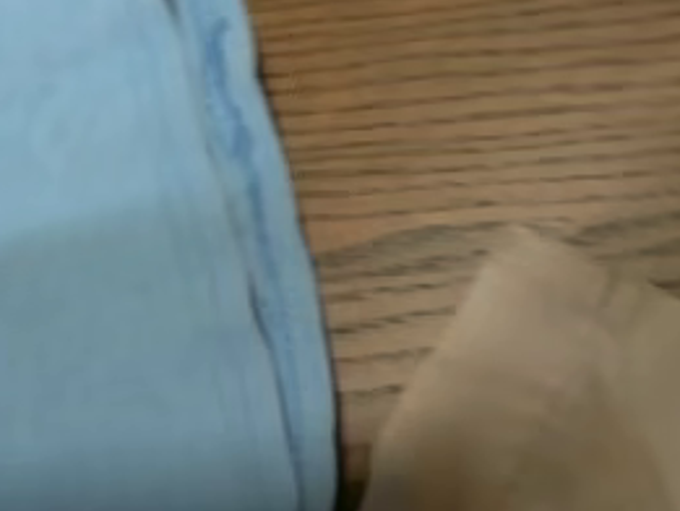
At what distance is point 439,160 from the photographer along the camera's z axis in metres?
0.203

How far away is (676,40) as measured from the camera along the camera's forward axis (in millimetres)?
193

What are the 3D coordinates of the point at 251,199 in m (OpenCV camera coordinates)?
(-0.022, -0.014, 0.213)

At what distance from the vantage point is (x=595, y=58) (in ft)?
0.647

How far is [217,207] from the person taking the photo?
215mm

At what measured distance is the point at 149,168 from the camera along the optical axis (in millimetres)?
220

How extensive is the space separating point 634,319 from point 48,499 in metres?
0.152

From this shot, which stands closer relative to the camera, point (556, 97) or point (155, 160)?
point (556, 97)

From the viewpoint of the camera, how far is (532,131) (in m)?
0.198

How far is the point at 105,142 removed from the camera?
224mm

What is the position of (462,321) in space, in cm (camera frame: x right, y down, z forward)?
(2.8, 1.5, 19.2)

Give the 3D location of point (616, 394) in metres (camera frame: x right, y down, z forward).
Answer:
(0.061, 0.031, 0.183)

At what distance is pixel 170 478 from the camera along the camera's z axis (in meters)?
0.209

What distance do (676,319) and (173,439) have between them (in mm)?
122

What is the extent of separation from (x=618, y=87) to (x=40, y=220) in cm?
14.9

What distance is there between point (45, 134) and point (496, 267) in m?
0.124

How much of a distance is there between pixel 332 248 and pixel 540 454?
69 millimetres

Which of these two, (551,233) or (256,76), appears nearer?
(551,233)

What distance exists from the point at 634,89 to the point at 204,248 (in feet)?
0.359

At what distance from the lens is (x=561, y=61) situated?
199 mm

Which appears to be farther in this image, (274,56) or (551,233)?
(274,56)
